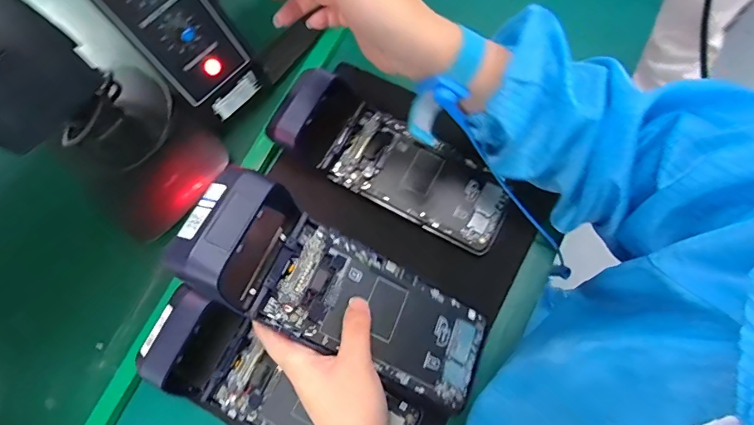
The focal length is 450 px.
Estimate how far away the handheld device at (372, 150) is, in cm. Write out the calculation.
Edges: (284, 98), (499, 232)
Actual size ≈ 22.4 cm
Apparent size = sqrt((499 - 284)^2 + (232 - 98)^2) = 253 px
Distance = focal length * actual size / apparent size = 450 * 22.4 / 253 = 39.8 cm
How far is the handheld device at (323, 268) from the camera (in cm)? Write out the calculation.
Edges: (188, 213), (477, 359)
Actual size ≈ 22.6 cm
Apparent size = sqrt((477 - 188)^2 + (359 - 213)^2) = 324 px
Distance = focal length * actual size / apparent size = 450 * 22.6 / 324 = 31.4 cm
